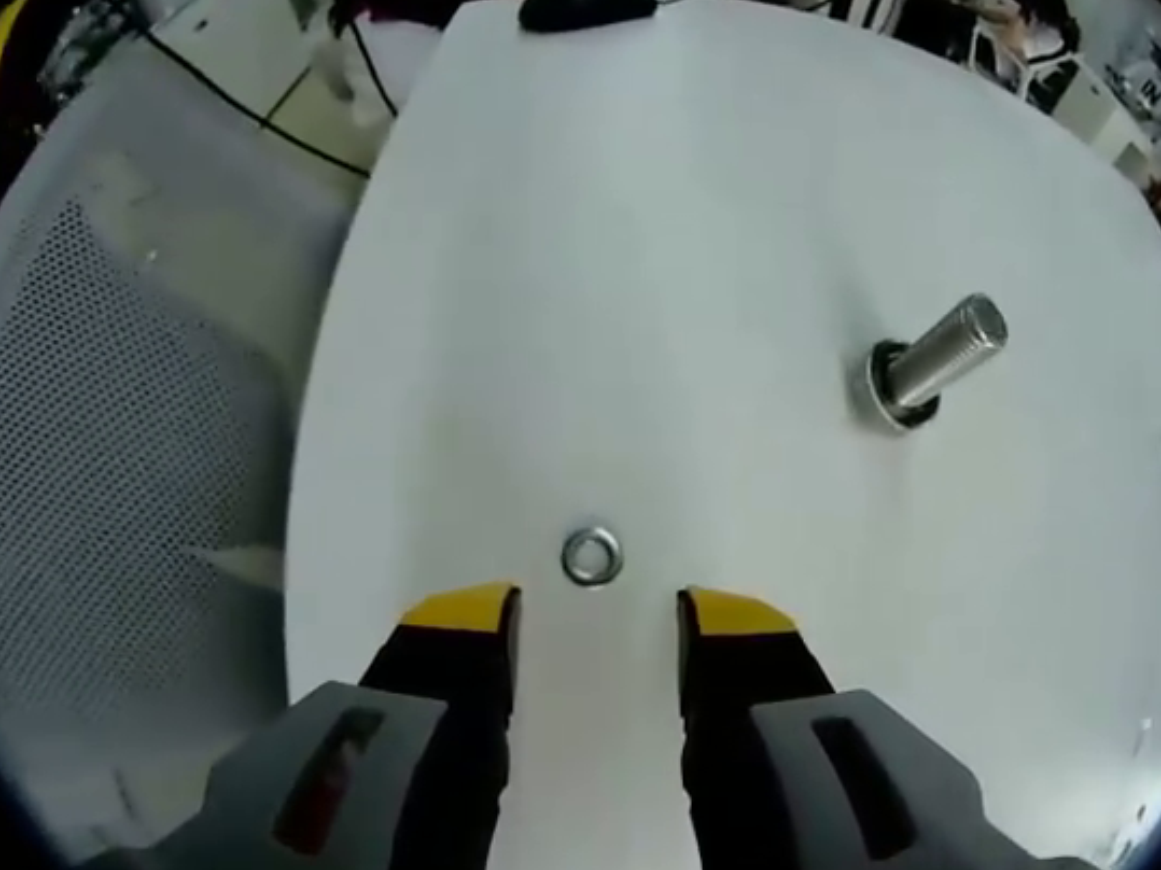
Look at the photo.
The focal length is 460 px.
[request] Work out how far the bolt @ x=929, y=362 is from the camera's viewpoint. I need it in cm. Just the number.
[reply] 10.9
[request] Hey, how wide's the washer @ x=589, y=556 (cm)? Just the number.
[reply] 1.9
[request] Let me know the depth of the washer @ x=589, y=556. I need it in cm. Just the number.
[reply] 13.4
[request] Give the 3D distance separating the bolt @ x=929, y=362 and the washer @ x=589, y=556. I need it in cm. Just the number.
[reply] 12.1
